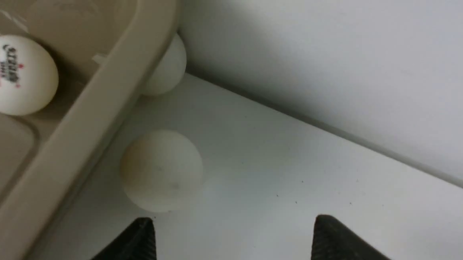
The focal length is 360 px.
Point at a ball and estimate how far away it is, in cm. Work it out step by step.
Position in the image: (165, 79)
Endpoints: (155, 95), (184, 46)
Size in the image = sqrt((184 - 155)^2 + (95 - 46)^2) = 57 px
Actual size: about 3.1 cm
Depth = focal length * actual size / size in the image = 360 * 3.1 / 57 = 19.6 cm
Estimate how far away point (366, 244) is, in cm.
9.4
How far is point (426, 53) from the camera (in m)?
0.142
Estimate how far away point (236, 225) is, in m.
0.191
